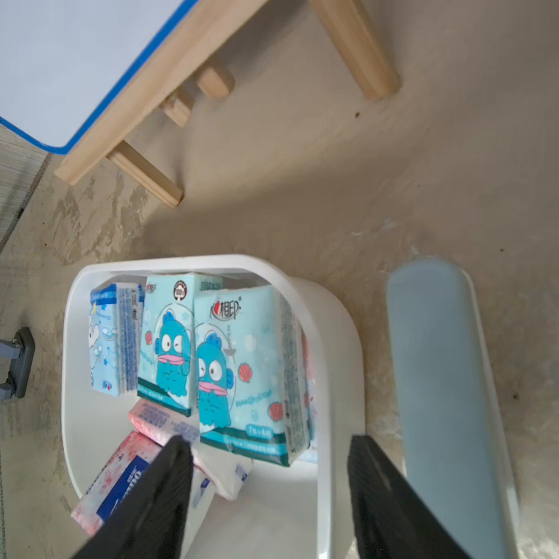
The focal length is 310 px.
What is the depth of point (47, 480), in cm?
45.8
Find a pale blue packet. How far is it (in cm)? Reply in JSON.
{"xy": [102, 321], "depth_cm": 22.7}
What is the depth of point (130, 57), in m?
0.16
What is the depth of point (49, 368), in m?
0.47
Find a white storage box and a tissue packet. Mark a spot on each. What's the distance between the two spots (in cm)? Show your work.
White storage box: pixel (288, 517), depth ≈ 19.8 cm
Tissue packet: pixel (251, 375), depth ≈ 14.3 cm
Offset across the image ≈ 10.2 cm
Depth offset = 19.8 − 14.3 = 5.5 cm
Straight-line distance = √(offset across the image² + depth offset²) = √(10.2² + 5.5²) = 11.6 cm
